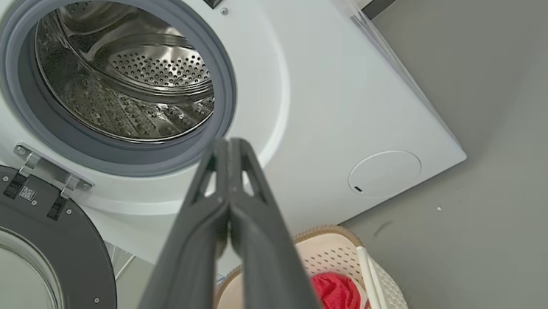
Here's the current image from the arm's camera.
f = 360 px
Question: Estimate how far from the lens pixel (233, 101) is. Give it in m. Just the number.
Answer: 0.528

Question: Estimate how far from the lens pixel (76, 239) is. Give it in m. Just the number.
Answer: 0.580

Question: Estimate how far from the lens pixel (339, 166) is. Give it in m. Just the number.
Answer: 0.608

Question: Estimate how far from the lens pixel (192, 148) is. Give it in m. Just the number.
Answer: 0.586

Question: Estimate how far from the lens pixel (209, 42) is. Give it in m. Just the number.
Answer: 0.458

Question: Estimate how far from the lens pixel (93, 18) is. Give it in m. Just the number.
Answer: 0.780

